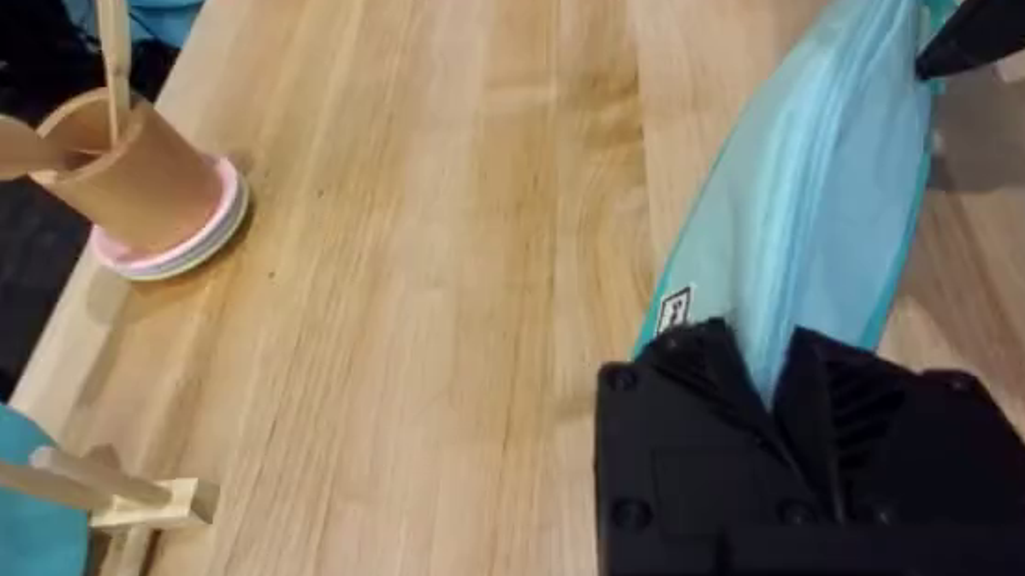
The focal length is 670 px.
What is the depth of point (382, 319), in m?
0.314
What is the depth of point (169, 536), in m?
0.272
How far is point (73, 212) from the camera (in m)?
1.733
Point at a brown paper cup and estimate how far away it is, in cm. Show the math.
Pixel: (143, 189)
Opposite edges: (91, 219), (162, 119)
Size in the image = sqrt((162 - 91)^2 + (219 - 119)^2) = 123 px
Actual size: about 5.7 cm
Depth = focal length * actual size / size in the image = 670 * 5.7 / 123 = 31.0 cm
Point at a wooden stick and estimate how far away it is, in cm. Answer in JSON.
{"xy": [98, 476], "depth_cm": 24.0}
